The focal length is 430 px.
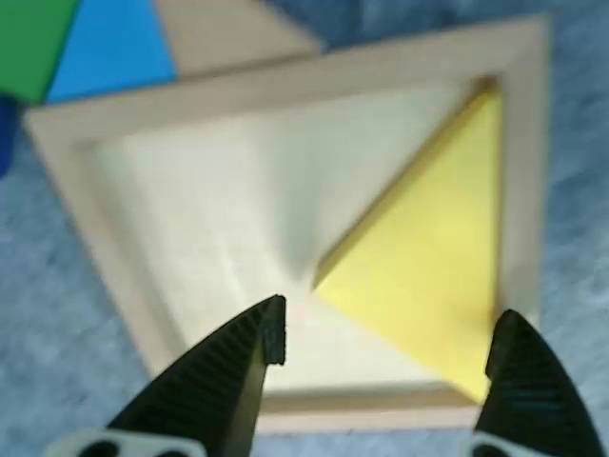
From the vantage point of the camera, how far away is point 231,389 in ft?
0.292

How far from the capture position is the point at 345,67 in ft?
0.311

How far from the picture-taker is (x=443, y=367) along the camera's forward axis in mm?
130

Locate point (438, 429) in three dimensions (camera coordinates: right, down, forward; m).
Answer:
(0.045, 0.073, 0.158)

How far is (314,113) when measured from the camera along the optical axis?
0.104 m

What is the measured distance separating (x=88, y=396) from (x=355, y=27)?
0.165 metres

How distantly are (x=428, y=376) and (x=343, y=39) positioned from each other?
107 millimetres

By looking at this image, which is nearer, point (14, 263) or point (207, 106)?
point (207, 106)

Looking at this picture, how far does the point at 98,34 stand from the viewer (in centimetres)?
9.8

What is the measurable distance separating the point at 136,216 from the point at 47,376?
9.0 cm

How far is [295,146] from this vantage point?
0.360ft

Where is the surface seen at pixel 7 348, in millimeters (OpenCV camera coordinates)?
(-116, 45, 161)

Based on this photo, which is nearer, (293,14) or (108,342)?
(293,14)

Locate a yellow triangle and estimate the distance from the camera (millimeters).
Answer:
[428, 271], 115 millimeters

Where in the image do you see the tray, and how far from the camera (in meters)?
(286, 71), 0.097 meters

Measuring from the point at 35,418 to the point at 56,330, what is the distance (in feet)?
0.186

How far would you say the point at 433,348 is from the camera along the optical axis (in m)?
0.127

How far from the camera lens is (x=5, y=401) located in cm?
17.6

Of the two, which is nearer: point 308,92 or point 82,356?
point 308,92
